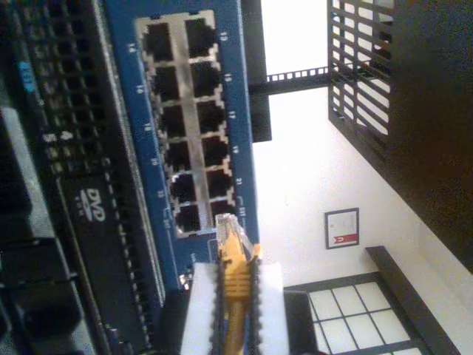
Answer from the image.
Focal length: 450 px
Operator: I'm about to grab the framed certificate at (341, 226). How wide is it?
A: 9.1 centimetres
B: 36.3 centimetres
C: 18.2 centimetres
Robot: B: 36.3 centimetres
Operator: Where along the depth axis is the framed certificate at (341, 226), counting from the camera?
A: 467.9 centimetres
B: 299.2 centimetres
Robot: A: 467.9 centimetres
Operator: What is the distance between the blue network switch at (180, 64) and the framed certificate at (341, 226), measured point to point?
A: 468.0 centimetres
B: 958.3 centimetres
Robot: A: 468.0 centimetres
